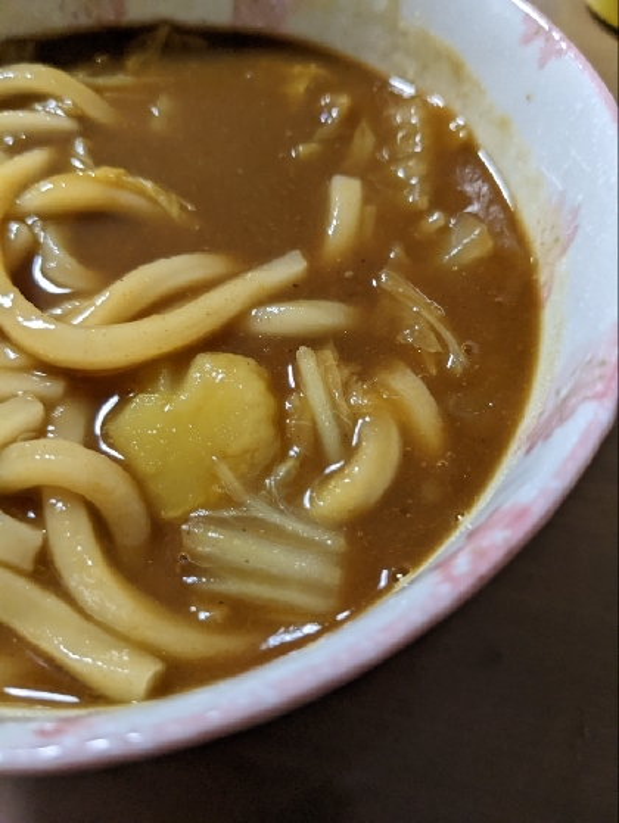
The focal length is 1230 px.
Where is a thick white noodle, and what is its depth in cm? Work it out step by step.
Location: (118, 589)
Opposite edges: (43, 510), (204, 658)
Apparent span = √((204 - 43)² + (658 - 510)²) = 219 px
Physical span ≈ 4.5 cm
Depth = focal length × physical span / apparent span = 1230 × 4.5 / 219 = 25.3 cm
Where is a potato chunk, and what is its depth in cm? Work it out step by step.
Location: (196, 432)
Opposite edges: (134, 476), (267, 380)
Apparent span = √((267 - 134)² + (476 - 380)²) = 164 px
Physical span ≈ 3.6 cm
Depth = focal length × physical span / apparent span = 1230 × 3.6 / 164 = 27.0 cm
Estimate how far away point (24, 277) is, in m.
0.30
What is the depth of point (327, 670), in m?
0.21
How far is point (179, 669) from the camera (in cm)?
24.8
